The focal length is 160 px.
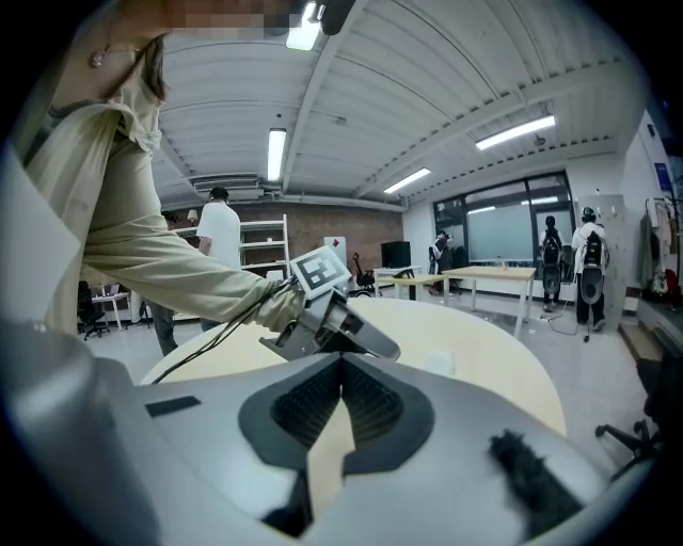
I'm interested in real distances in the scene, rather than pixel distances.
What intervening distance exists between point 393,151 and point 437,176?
1.690 m

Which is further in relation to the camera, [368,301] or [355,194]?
[355,194]

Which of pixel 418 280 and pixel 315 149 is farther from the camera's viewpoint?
pixel 315 149

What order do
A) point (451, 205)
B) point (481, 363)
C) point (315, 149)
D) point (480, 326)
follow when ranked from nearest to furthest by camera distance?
point (481, 363)
point (480, 326)
point (315, 149)
point (451, 205)

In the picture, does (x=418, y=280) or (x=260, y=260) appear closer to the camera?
(x=418, y=280)

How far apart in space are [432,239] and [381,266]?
5.767 ft

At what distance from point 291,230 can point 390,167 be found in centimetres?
269.0

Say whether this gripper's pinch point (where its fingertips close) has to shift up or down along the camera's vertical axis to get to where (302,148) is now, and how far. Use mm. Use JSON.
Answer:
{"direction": "up", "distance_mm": 2208}

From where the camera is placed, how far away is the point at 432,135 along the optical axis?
6.274 ft

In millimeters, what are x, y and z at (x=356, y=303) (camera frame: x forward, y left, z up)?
(838, -73, -149)

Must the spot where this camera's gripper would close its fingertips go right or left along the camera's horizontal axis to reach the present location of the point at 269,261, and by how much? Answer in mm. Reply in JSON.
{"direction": "left", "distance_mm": 1752}

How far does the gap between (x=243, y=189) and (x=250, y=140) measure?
3.782 feet

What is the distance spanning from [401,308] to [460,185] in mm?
4589

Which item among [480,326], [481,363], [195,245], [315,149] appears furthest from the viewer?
[195,245]

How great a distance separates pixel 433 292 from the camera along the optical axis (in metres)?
3.709

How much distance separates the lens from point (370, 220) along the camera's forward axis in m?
4.708

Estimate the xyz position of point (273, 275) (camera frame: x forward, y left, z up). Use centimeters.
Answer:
(318.0, 143.7, -1.1)

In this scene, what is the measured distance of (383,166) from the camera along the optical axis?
303.6cm

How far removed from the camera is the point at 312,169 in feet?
9.648

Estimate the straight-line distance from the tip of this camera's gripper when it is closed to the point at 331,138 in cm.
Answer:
301.0

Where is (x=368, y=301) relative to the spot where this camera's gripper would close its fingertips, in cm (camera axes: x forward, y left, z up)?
(74.2, -14.4, -8.7)

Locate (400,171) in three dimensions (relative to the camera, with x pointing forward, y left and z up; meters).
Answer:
(3.219, -1.325, 2.400)

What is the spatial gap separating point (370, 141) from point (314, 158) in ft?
3.524

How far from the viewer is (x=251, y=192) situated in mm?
2933

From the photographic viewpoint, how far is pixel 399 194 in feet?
14.969

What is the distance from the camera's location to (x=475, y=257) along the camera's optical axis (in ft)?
11.593

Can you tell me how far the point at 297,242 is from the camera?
12.915 feet
